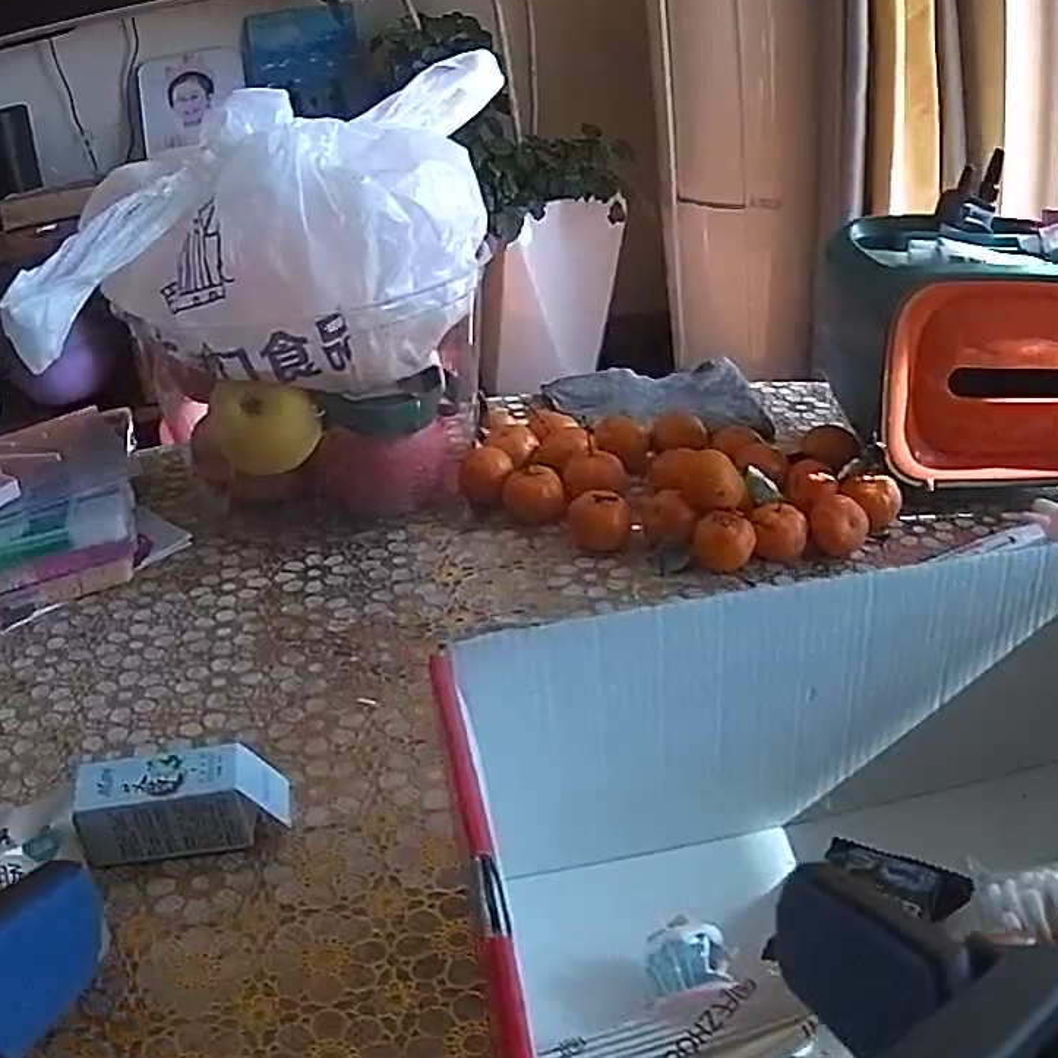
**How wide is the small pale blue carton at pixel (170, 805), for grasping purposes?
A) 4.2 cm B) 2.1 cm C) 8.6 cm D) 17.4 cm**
A

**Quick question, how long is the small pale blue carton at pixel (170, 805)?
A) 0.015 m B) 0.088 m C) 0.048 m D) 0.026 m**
B

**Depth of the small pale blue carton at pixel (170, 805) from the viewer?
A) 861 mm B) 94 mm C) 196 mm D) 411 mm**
D

